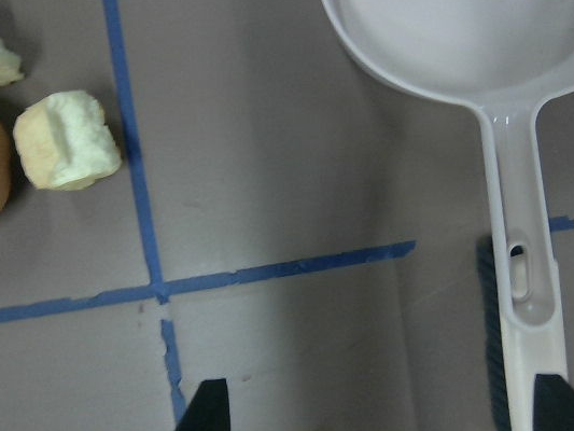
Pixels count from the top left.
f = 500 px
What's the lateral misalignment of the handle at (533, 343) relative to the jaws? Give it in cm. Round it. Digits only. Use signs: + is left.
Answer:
-11
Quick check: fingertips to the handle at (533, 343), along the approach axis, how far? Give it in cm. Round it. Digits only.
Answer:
14
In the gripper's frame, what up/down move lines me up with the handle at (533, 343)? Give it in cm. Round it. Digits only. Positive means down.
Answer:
4
